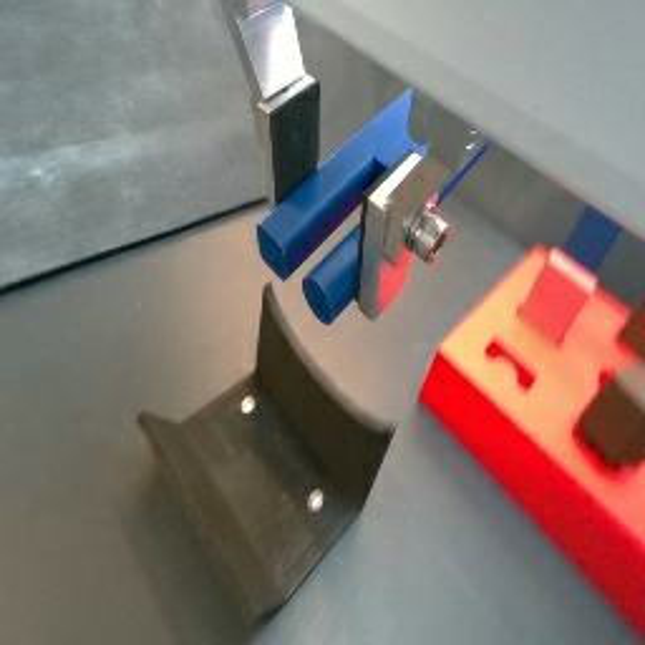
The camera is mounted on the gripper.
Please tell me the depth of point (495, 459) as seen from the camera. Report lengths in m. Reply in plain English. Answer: Point (495, 459) has a depth from the camera of 0.315 metres.
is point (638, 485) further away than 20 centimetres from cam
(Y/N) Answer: Y
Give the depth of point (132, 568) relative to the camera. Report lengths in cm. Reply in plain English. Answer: Looking through the camera, point (132, 568) is about 23.2 centimetres away.
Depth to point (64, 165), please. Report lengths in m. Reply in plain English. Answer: Along the camera's viewing axis, point (64, 165) is 0.358 metres out.
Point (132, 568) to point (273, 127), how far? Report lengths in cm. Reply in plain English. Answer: Point (132, 568) and point (273, 127) sit about 21.1 centimetres from each other.
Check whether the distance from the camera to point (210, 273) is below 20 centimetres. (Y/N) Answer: N
